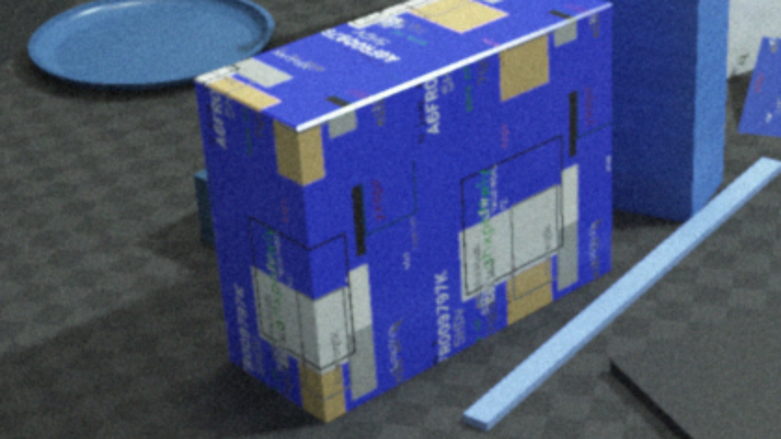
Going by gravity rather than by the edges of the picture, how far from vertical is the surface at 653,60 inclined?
0°
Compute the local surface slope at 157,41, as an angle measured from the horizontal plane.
0°
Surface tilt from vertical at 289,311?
0°
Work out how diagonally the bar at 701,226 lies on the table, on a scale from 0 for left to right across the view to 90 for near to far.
52°
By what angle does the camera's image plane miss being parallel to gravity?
29°
